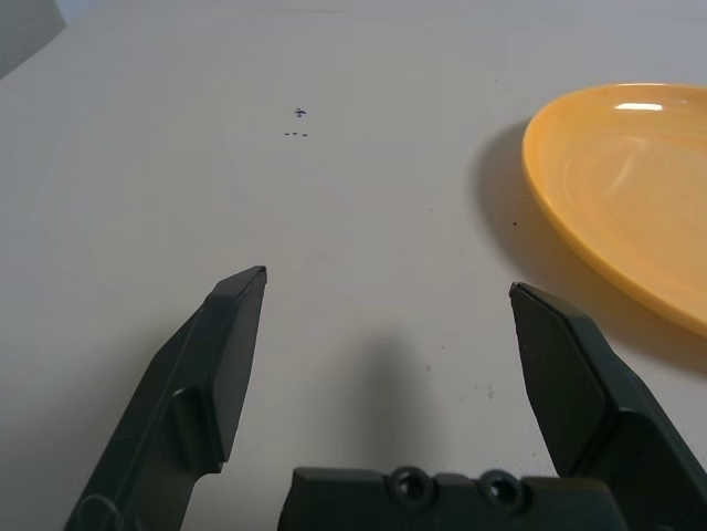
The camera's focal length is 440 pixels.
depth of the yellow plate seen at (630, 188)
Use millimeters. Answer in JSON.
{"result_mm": 219}

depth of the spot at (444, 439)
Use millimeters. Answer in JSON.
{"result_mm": 147}

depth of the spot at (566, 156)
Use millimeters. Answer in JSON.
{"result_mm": 233}

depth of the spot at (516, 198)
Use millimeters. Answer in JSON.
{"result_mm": 222}

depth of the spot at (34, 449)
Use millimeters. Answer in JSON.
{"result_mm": 148}

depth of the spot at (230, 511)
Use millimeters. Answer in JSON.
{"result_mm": 135}

